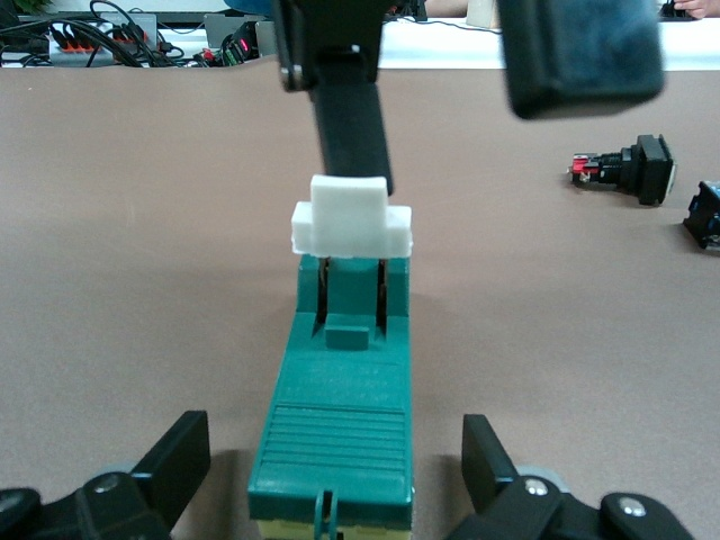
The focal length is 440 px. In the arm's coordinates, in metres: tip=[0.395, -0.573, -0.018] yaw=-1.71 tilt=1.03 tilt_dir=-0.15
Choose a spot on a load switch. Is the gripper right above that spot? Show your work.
Load switch: at (338, 384)
Where the gripper would land: (336, 439)
Offset right in the image ~ 0.003 m
Offset up in the image ~ -0.005 m (measured in the arm's xy plane; from this camera angle, the point appears above the landing spot)
Image right, in the arm's axes = (cos(yaw), sin(yaw)) = (cos(-1.71), sin(-1.71)) = (-0.139, -0.990)
Image up, in the arm's axes = (-sin(yaw), cos(yaw)) = (0.990, -0.139)
Move = offset right * image right + offset up * image up = 0.003 * (-0.139, -0.990) + (-0.005) * (0.990, -0.139) = (-0.005, -0.002) m
New position = tip + move = (0.395, -0.573) + (-0.005, -0.002) = (0.390, -0.575) m
Distance to move = sqrt((-0.005)**2 + (-0.002)**2) = 0.005 m
Lined up (within 0.02 m)? 0.005 < 0.02, so yes
